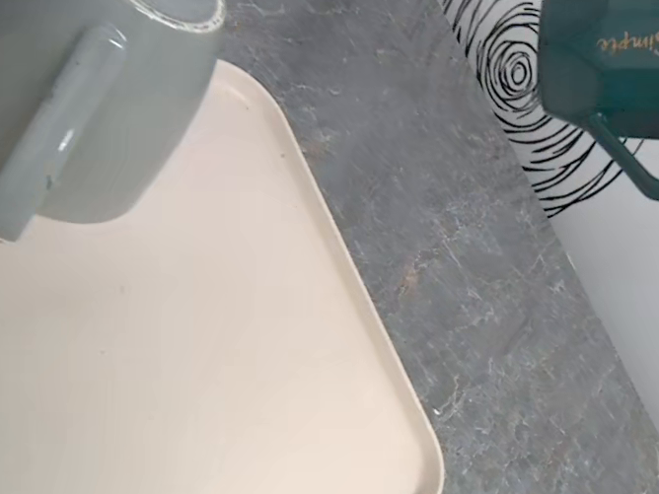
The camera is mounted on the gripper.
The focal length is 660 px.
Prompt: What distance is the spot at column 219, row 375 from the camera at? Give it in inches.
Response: 12.7 inches

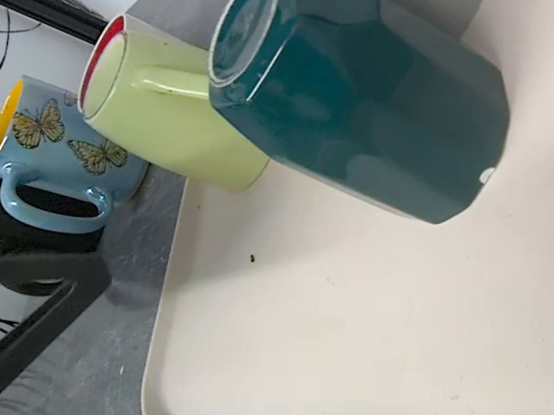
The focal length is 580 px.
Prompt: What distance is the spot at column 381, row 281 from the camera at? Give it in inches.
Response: 11.4 inches

